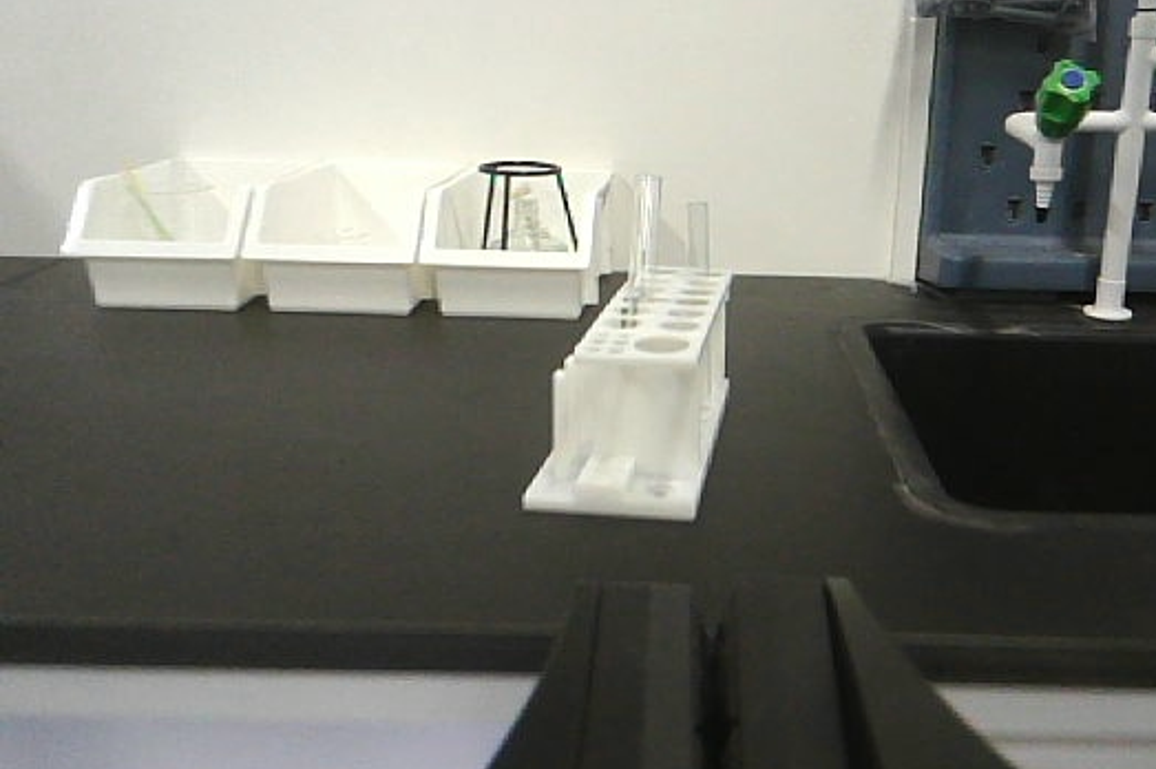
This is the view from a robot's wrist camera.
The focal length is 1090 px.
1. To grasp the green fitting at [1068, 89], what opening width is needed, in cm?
4 centimetres
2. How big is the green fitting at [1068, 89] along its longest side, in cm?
6 centimetres
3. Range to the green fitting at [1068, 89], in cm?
82 centimetres
